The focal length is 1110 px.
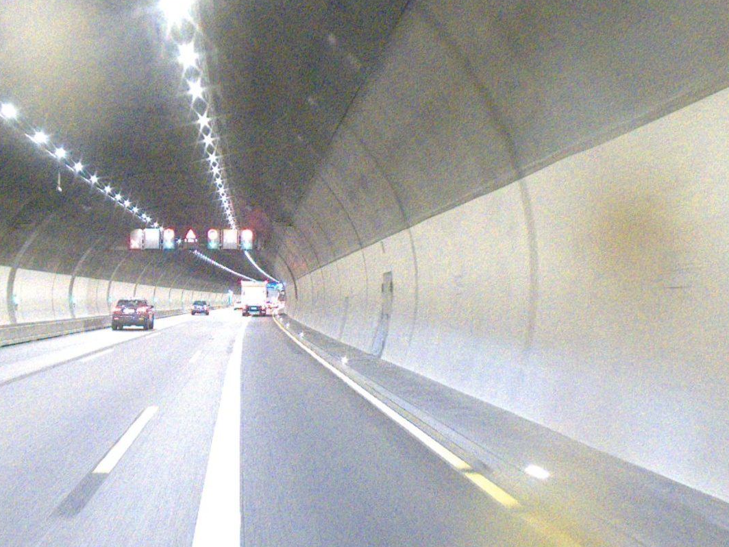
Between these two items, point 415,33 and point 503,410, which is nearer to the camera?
point 503,410

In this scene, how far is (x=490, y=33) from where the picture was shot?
13.3 m

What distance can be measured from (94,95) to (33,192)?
15745 millimetres

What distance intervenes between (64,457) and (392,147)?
12.9 m

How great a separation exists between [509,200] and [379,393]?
421 centimetres

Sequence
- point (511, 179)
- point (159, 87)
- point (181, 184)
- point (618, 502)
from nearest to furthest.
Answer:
1. point (618, 502)
2. point (511, 179)
3. point (159, 87)
4. point (181, 184)

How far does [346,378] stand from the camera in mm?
22141

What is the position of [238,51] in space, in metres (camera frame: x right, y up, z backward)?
(-3.00, 5.01, -26.24)

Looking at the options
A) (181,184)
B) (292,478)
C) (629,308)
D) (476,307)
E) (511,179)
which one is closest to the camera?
(292,478)

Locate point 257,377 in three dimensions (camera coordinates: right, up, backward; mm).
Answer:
(-2121, -1969, -21865)

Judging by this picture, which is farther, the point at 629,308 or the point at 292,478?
the point at 629,308

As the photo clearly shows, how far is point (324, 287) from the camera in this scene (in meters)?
54.3

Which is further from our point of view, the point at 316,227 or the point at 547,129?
the point at 316,227

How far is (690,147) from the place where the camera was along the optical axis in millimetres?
9686

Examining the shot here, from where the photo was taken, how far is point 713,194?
369 inches

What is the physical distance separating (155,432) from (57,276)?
63.0 m

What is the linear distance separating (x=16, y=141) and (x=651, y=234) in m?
34.3

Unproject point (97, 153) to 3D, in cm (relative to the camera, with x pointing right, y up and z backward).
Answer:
(-1236, 533, -5054)

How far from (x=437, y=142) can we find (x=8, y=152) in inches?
1099

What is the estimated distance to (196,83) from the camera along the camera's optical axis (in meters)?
32.8

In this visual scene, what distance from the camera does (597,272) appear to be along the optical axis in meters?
12.4

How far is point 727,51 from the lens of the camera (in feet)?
28.2

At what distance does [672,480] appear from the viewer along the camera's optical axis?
9.06 metres
